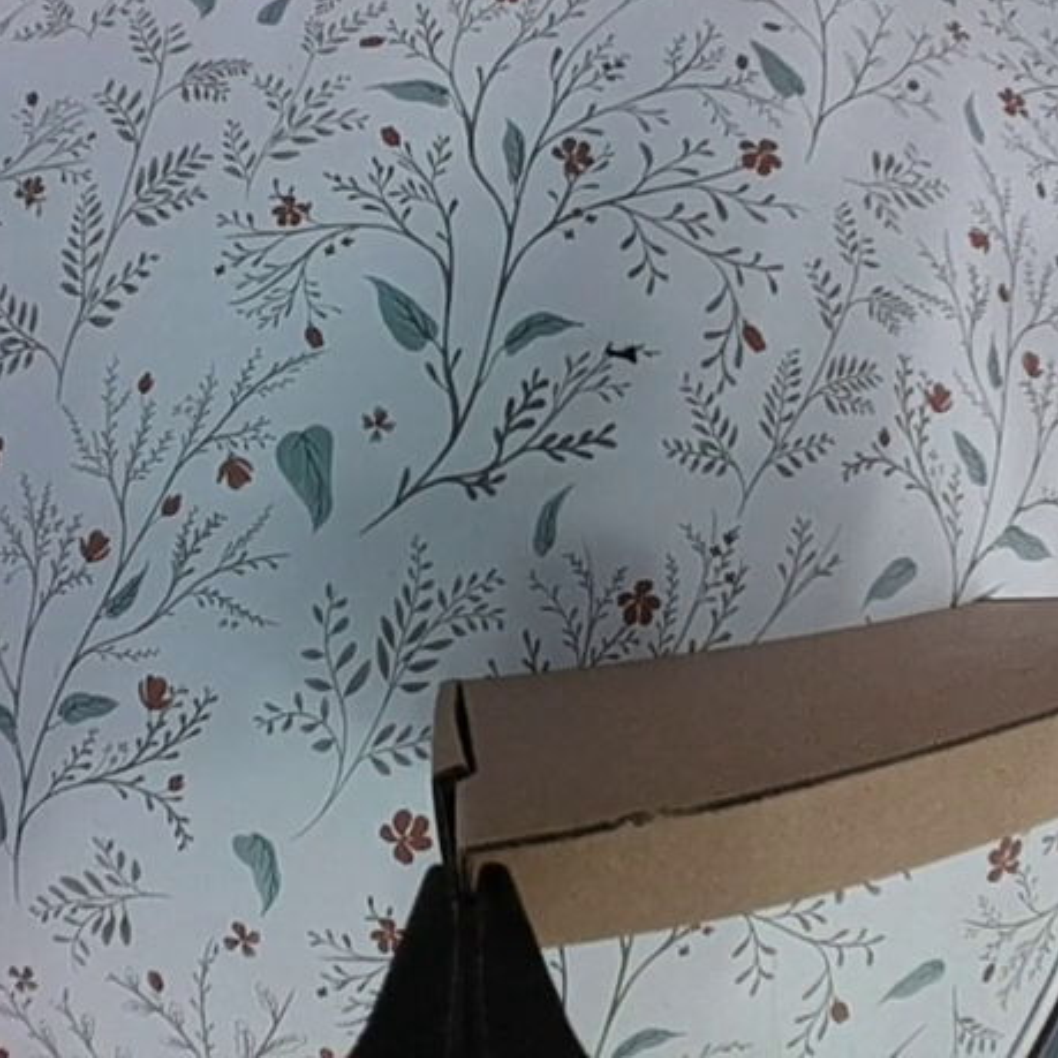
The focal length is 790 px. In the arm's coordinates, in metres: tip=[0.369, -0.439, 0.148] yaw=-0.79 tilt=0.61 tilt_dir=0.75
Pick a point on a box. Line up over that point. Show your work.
Box: pixel (651, 794)
Spot straight below the gripper: (455, 744)
Offset right in the picture ≈ 0.025 m
Offset up in the picture ≈ 0.013 m, ignoring height (the point only appears below the landing spot because of the viewpoint)
Picture right, in the arm's axes = (cos(yaw), sin(yaw)) = (cos(-0.79), sin(-0.79)) = (0.704, -0.710)
Picture up, in the arm's axes = (-sin(yaw), cos(yaw)) = (0.710, 0.704)
Move = offset right · picture right + offset up · picture up = 0.025 · (0.704, -0.710) + 0.013 · (0.710, 0.704) = (0.027, -0.009) m
Target = tip + move = (0.369, -0.439) + (0.027, -0.009) = (0.396, -0.448) m
Distance to move = √(0.027² + (-0.009)²) = 0.028 m
Already lined up (within 0.02 m)? 0.028 ≥ 0.02, so no
